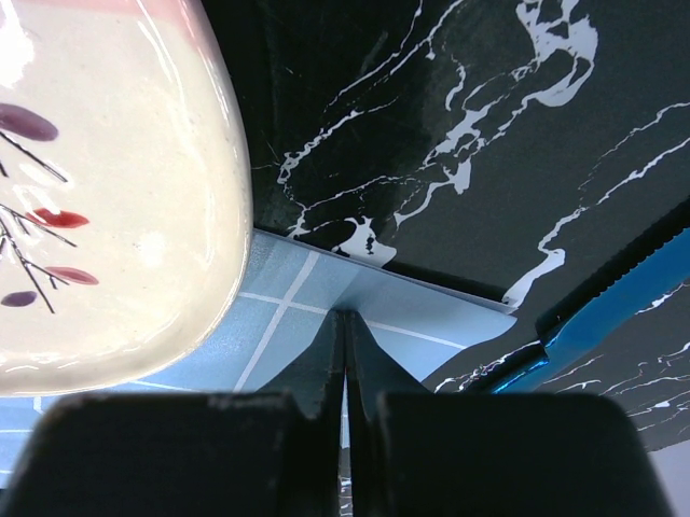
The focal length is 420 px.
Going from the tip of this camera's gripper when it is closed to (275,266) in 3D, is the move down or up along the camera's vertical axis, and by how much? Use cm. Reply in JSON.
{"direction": "up", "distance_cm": 1.8}

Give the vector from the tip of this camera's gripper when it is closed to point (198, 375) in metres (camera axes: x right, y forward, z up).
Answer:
(-0.063, 0.033, -0.029)

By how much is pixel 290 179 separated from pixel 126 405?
0.257 ft

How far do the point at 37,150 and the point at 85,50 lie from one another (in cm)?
2.8

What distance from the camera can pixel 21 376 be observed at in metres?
0.155

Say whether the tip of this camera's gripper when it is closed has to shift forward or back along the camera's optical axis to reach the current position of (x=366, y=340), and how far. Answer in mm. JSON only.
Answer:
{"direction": "back", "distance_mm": 39}

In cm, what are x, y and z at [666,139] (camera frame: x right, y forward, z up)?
(7.4, 9.8, 2.9)

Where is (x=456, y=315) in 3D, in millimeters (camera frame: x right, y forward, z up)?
(37, 147, -18)

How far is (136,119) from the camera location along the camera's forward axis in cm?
8.2

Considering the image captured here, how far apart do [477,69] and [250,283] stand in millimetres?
88

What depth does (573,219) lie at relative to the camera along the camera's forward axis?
11.7 cm

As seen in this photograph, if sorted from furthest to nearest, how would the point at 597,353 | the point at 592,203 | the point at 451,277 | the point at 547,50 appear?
1. the point at 597,353
2. the point at 451,277
3. the point at 592,203
4. the point at 547,50

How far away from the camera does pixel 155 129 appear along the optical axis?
84mm

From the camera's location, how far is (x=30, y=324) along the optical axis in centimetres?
13.7

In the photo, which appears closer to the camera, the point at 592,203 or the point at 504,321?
the point at 592,203

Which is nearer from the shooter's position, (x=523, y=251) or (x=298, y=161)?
(x=298, y=161)

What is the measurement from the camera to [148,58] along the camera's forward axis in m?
0.073

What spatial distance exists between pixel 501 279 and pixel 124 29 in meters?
0.118

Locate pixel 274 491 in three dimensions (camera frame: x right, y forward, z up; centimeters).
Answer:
(-0.5, 3.1, -1.7)

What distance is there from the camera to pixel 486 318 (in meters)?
0.147

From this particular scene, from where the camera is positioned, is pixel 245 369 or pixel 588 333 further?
pixel 245 369

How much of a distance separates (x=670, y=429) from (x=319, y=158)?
27.1 cm

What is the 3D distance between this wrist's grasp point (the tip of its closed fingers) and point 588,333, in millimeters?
89

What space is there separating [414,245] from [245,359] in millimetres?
90

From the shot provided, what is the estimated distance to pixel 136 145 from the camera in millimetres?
87

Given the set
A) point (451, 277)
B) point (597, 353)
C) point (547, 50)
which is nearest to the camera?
point (547, 50)

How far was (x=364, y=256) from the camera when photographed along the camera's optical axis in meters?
0.127
